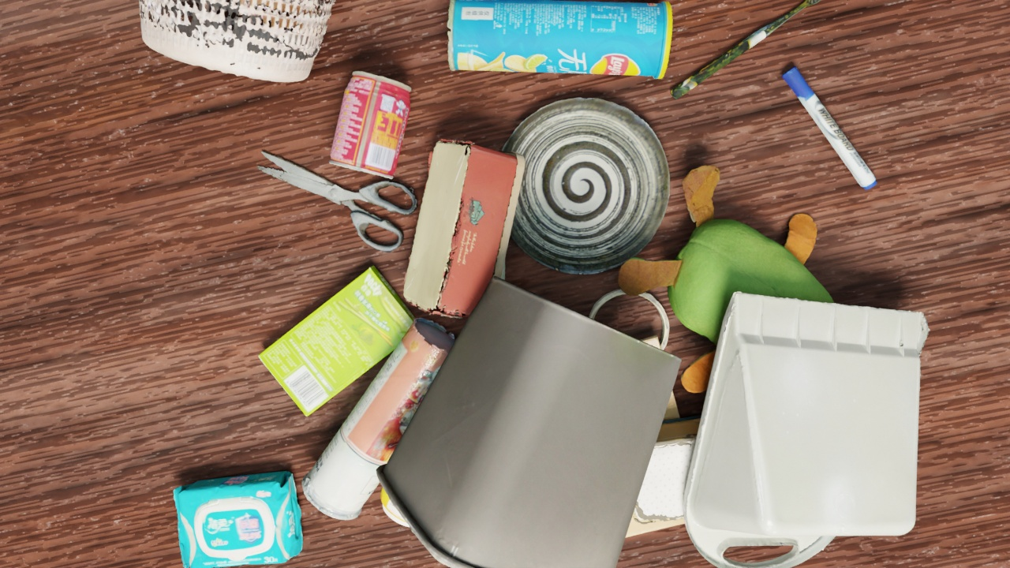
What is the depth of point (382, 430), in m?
0.711
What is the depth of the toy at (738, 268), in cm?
71.8
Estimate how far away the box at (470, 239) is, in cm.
71.2
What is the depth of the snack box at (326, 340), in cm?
77.1
